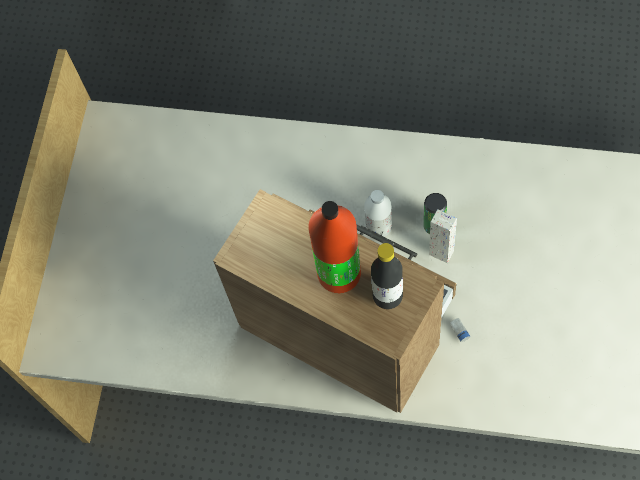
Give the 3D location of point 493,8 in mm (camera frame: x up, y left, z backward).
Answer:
(760, -569, -3855)

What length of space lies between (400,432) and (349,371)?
32.30 inches

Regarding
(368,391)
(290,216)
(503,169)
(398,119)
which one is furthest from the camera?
(398,119)

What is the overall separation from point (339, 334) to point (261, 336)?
41.9 cm

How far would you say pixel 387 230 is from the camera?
2.803 meters

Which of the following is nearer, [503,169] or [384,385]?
[384,385]

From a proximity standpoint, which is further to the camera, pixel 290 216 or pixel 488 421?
pixel 488 421

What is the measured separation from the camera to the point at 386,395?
2.569 metres

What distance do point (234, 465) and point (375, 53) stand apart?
140.5 cm

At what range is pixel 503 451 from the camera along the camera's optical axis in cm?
328.2

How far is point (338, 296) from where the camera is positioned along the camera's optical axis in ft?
7.695

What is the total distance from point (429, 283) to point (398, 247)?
1.352 ft

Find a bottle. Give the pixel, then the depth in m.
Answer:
(378, 213), 2.708 m

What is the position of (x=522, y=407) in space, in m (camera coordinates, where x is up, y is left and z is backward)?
(-0.376, -0.455, -2.640)

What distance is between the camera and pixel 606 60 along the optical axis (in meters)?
3.749

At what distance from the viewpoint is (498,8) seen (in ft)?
12.642

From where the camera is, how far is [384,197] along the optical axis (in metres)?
2.708

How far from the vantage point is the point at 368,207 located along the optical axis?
2713 mm
